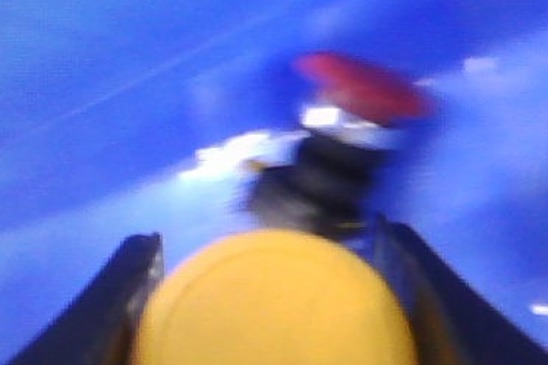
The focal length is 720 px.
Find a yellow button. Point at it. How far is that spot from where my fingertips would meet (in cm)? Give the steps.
Where the fingertips would meet: pixel (273, 284), depth ≈ 11.7 cm
Yellow button: pixel (274, 348), depth ≈ 9.0 cm
Ahead = object depth - fingertip depth = 9.0 - 11.7 = -2.7 cm
Right of the fingertips ≈ -0.1 cm
Down from the fingertips ≈ 0.1 cm
Straight-line distance = √(ahead² + right² + down²) = √((-2.7)² + (-0.1)² + 0.1²) = 2.7 cm
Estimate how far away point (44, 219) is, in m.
0.320
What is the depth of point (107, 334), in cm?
8.3
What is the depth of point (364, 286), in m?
0.095
